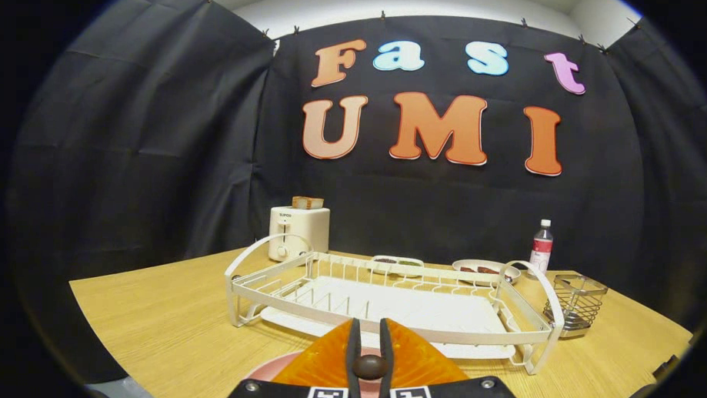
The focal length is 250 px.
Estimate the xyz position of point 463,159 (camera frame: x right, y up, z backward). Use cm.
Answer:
(37.3, 16.0, -79.7)

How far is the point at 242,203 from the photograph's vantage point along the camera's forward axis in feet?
3.360

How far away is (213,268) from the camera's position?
0.521 m

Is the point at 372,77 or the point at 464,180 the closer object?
the point at 464,180

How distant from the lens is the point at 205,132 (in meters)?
0.855

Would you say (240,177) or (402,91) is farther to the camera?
(240,177)

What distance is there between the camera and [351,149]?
93.8 cm

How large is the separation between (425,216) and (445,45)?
860 millimetres

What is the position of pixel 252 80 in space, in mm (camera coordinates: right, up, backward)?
(-499, 676, -1044)

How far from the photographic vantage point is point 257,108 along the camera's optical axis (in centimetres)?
109.1

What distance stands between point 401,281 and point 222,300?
38.0 centimetres

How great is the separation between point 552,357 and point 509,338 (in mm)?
121

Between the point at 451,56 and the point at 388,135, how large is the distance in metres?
0.506

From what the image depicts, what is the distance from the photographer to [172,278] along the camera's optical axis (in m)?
0.404

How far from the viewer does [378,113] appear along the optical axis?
914mm

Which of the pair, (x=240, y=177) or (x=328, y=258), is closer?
(x=328, y=258)

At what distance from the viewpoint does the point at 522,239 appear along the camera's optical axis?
2.309ft

